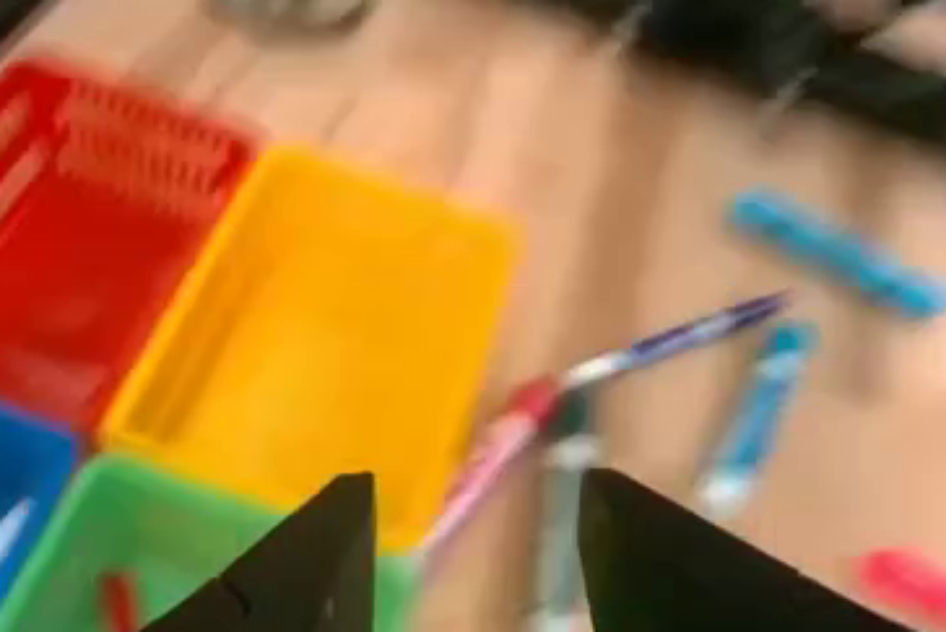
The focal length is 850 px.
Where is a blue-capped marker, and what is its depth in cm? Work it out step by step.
Location: (770, 217)
Edges: (735, 198), (941, 309)
Size in pixels = sqrt((941 - 735)**2 + (309 - 198)**2) = 234 px
Physical size ~ 12.4 cm
Distance from the camera = focal length * physical size / size in pixels = 850 * 12.4 / 234 = 45.0 cm
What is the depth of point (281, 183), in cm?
36.2
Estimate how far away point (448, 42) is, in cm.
50.3
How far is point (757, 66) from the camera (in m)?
0.523
